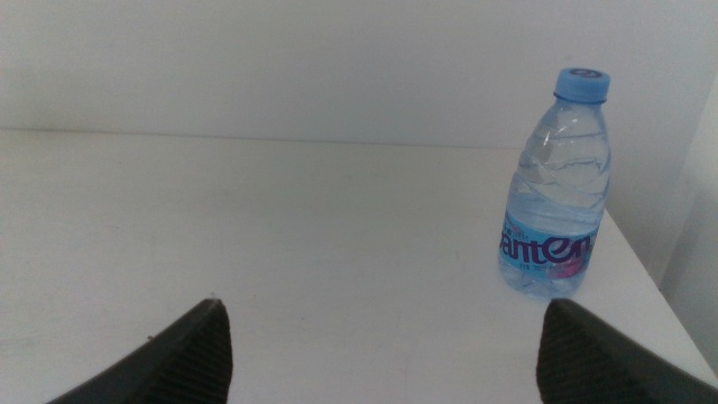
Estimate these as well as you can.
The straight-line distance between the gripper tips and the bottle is 26.7 cm.
